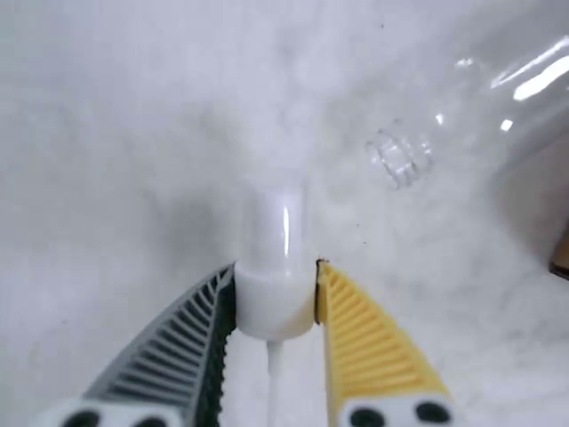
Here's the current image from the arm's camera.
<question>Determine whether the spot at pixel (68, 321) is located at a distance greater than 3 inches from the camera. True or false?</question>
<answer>true</answer>
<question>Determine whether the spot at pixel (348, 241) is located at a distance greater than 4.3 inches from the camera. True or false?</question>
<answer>true</answer>
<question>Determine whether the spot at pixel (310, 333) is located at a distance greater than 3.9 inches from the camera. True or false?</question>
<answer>true</answer>
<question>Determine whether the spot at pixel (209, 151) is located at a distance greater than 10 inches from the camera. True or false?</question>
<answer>false</answer>
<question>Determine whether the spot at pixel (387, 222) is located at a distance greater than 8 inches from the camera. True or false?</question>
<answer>false</answer>
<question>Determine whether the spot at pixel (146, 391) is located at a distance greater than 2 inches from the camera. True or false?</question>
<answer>true</answer>
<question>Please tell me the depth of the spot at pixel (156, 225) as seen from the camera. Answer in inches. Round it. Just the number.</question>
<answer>6</answer>
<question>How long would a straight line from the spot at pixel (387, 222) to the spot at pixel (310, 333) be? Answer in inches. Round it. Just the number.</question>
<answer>2</answer>
